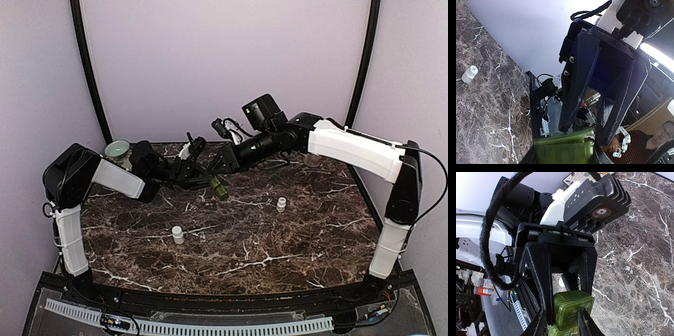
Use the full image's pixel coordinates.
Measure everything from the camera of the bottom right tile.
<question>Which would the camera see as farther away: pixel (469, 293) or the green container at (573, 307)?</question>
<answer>Pixel (469, 293)</answer>
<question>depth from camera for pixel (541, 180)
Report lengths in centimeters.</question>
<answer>50.6 centimeters</answer>
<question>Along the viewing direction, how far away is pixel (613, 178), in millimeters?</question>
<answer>65 millimeters</answer>
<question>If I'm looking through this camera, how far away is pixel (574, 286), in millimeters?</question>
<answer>154 millimeters</answer>
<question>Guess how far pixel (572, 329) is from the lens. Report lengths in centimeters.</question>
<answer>10.1 centimeters</answer>
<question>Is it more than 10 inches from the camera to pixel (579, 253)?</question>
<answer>Nope</answer>
